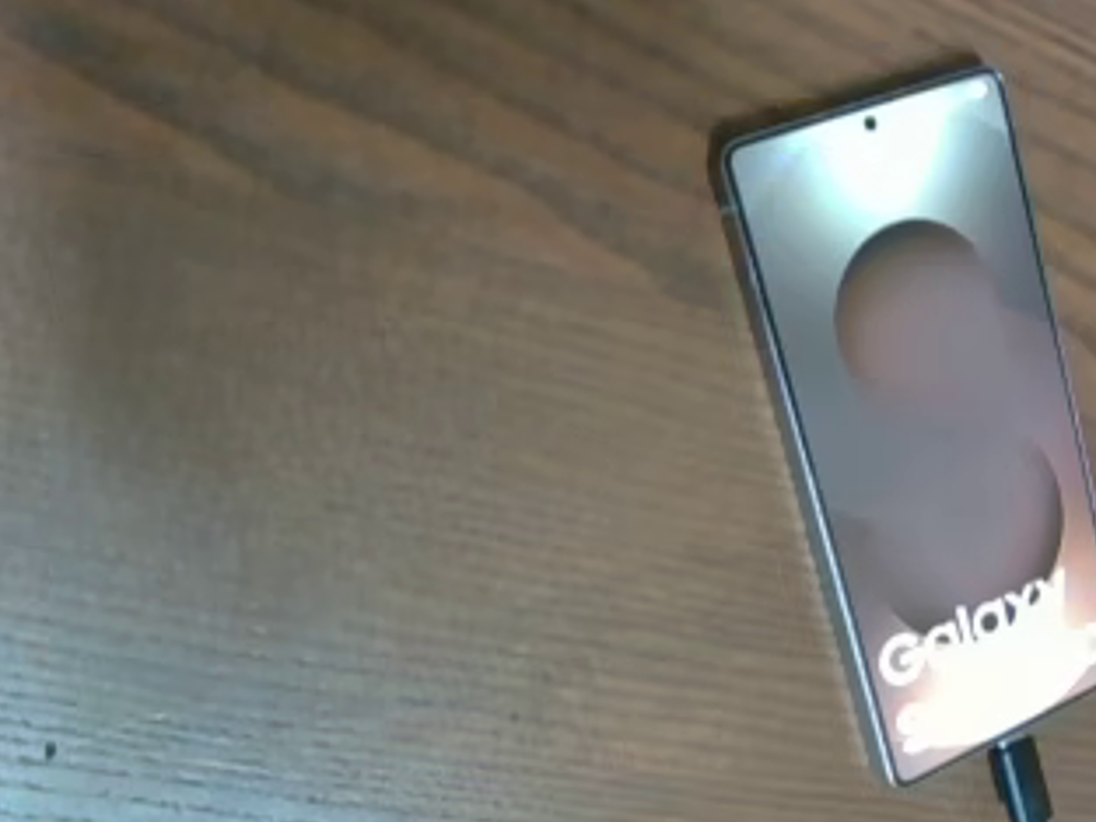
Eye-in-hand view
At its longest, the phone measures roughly 16.1 cm.
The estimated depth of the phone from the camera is 25.9 cm.
